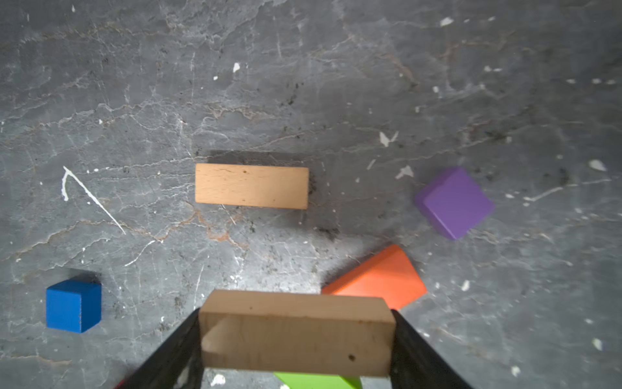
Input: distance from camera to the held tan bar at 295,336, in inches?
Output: Somewhere near 3.3 in.
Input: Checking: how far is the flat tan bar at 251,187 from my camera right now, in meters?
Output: Somewhere near 0.140 m.
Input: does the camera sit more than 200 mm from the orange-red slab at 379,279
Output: No
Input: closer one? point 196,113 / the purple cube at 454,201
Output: The purple cube at 454,201 is closest.
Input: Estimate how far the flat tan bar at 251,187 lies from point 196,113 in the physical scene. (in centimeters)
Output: Estimated: 6.8 cm.
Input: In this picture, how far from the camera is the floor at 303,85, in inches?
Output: About 5.8 in.
